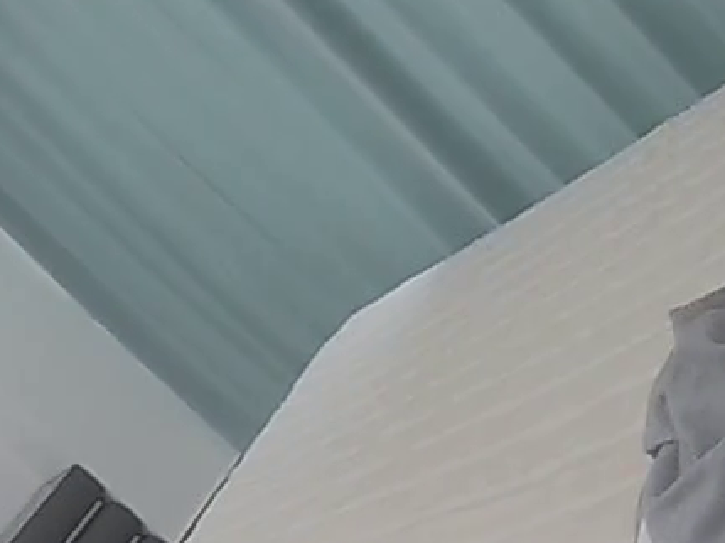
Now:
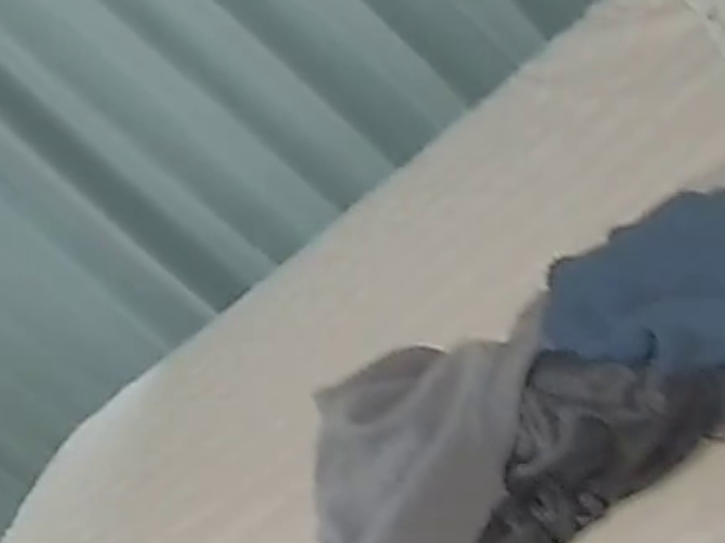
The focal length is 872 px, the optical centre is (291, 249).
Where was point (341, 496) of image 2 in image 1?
[695, 405]
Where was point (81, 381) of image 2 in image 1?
[351, 269]
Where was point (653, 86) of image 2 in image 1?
out of view
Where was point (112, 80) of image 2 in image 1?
out of view
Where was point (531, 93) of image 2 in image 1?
out of view
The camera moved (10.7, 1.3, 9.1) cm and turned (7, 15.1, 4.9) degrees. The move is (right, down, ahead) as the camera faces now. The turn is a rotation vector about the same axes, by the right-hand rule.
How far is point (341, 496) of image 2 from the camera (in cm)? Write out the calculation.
Match in image 1: (695, 405)
Lens distortion: too large to triangulate
Estimated depth: about 53.4 cm
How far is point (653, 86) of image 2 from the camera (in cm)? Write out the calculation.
Match in image 1: out of view, so can't triangulate
Estimated depth: about 84.7 cm
